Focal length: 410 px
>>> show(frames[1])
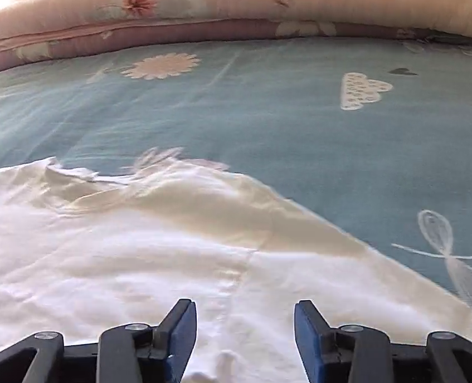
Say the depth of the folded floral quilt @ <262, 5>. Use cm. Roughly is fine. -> ~77 centimetres
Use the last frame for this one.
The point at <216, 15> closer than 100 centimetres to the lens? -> yes
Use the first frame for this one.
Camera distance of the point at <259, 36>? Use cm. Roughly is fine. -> ~83 centimetres
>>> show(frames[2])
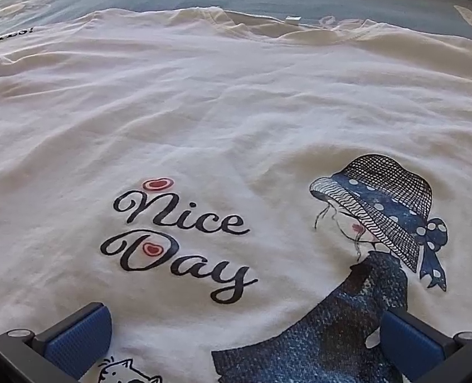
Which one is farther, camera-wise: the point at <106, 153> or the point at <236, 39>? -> the point at <236, 39>
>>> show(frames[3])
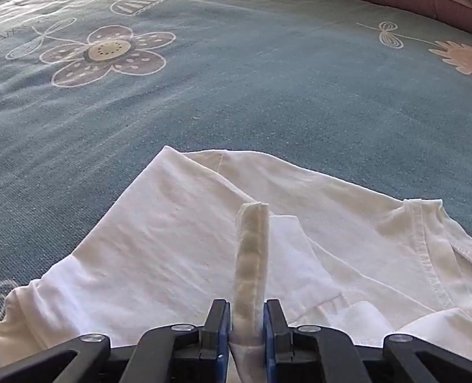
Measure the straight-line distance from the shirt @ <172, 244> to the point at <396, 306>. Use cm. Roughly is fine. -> ~12 centimetres
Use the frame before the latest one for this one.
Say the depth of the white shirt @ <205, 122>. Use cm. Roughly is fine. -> ~26 centimetres
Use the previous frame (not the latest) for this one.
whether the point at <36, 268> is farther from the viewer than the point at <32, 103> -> no
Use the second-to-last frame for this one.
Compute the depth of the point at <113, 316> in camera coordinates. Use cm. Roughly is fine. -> ~15 centimetres
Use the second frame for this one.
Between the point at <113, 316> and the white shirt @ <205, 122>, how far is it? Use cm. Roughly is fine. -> ~14 centimetres
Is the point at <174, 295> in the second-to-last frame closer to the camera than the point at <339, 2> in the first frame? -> yes
